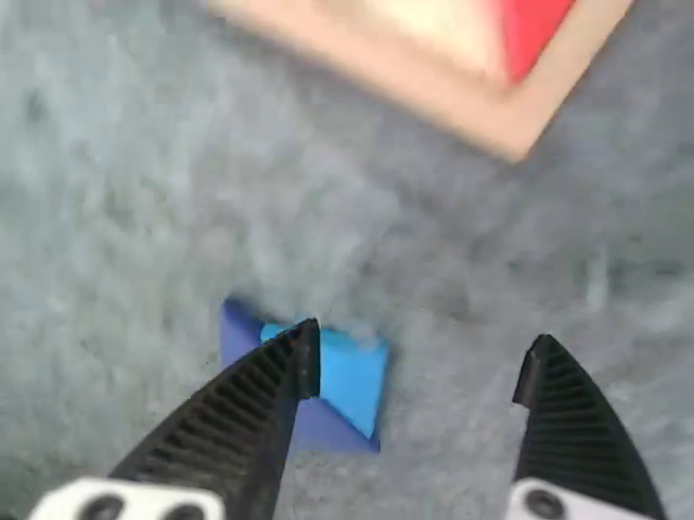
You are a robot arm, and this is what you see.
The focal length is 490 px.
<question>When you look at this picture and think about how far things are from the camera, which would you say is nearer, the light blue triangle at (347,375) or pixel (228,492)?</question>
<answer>pixel (228,492)</answer>
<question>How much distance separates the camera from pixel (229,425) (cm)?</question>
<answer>8.9</answer>
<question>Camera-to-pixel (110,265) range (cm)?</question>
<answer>13.3</answer>
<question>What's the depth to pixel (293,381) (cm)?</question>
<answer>10.6</answer>
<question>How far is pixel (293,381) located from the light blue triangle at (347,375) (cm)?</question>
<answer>3.6</answer>
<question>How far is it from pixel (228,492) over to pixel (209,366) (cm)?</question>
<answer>7.5</answer>
